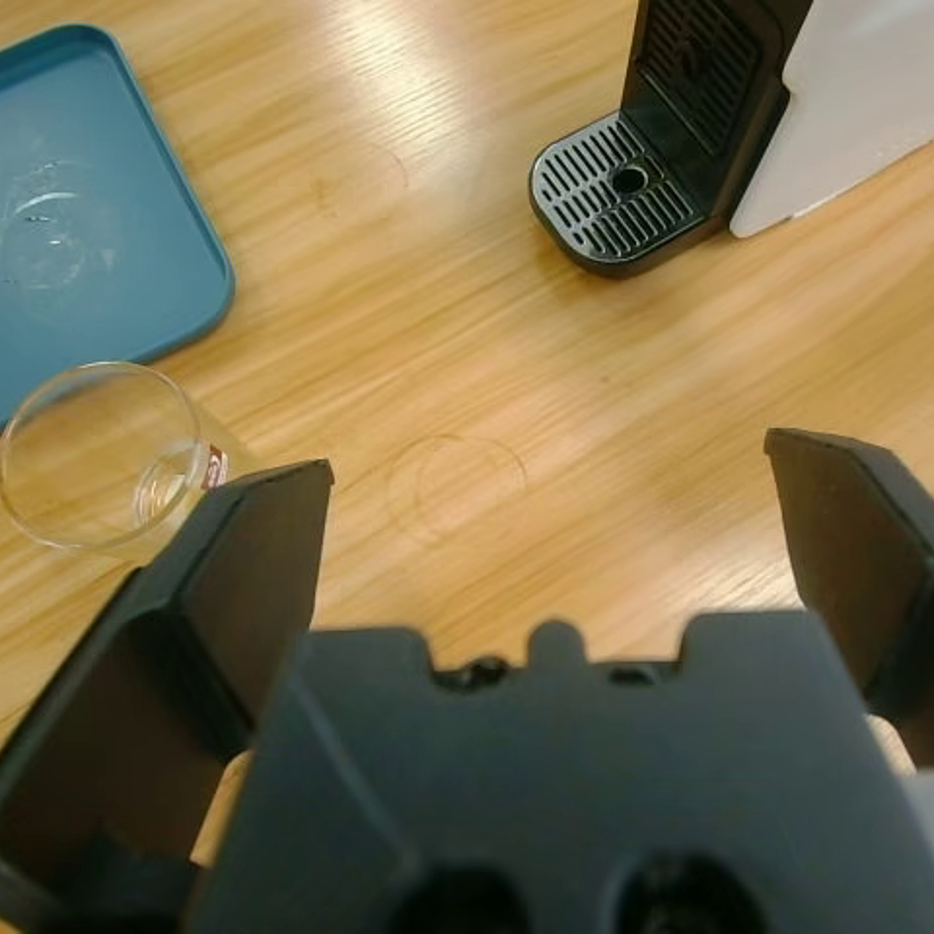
If the blue tray at (63, 248) were knocked straight sideways toward the closer of the photo's left and right edges, which edge would it head for, left or right? left
Suppose a half-photo thumbnail must exclude the part of the blue tray at (63, 248). Which half, left or right, should it show? right
